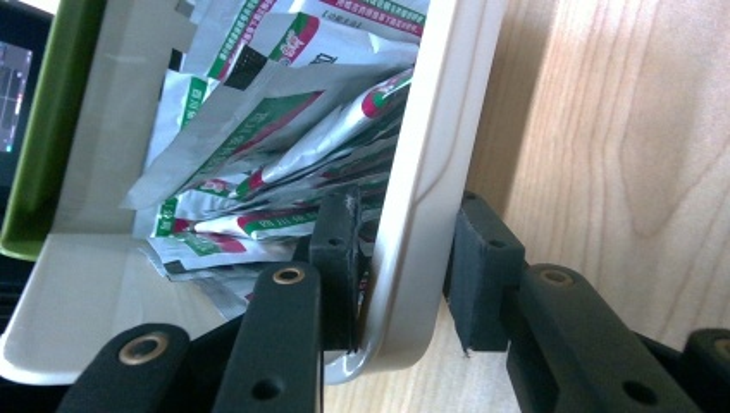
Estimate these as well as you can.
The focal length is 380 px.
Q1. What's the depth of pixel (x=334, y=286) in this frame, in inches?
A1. Somewhere near 3.0 inches.

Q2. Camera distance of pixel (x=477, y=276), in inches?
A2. Roughly 2.9 inches.

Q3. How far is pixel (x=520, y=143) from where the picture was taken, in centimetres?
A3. About 12.4 centimetres.

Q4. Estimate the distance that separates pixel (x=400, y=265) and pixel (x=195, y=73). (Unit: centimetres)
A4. About 13.8 centimetres.

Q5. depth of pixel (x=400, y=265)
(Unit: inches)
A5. Roughly 3.1 inches from the viewpoint.

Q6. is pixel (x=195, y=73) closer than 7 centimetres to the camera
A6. No.

